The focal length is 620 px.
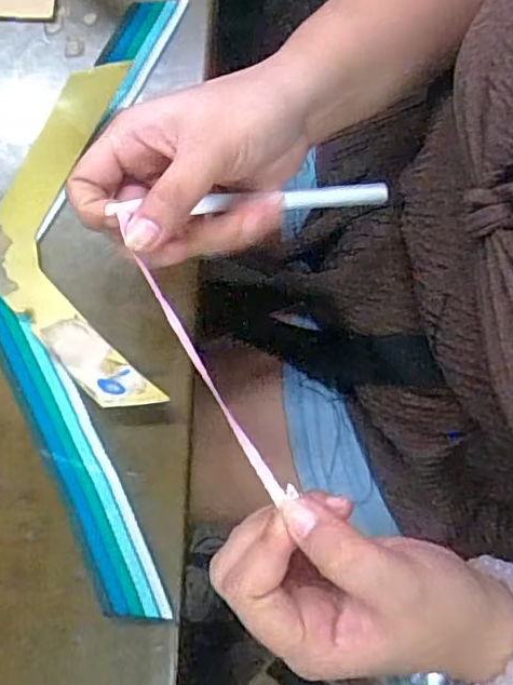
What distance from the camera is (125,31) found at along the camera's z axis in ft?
1.155

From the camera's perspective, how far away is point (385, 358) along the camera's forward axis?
16.09 inches

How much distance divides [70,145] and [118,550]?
0.222m

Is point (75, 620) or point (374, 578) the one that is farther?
point (75, 620)

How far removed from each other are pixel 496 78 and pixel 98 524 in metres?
0.281

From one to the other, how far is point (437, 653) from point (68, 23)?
0.371m

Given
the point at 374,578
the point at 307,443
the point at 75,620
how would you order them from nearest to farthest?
the point at 374,578
the point at 75,620
the point at 307,443

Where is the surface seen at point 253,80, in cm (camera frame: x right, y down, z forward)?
(-0.1, -11.7, 26.3)

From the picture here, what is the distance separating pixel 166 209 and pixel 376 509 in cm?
30.2

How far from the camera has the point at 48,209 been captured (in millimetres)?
337

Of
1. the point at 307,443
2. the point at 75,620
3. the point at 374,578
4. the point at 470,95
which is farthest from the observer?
the point at 307,443

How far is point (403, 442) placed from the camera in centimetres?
42.3

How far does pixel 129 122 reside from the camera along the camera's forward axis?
0.260 m

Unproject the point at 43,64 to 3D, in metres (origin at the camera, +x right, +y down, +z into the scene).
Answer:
(-0.129, -0.169, 0.348)

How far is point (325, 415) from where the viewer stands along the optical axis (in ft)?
1.534

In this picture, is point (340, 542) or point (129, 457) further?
point (129, 457)

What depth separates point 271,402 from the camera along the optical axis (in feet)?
1.532

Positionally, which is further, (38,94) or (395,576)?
(38,94)

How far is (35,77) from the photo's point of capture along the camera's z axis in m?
0.346

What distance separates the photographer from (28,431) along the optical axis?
13.19 inches

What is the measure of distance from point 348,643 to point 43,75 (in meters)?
0.329

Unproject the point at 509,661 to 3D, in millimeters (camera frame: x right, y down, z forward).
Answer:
(95, 119, 266)

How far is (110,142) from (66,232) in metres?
0.097
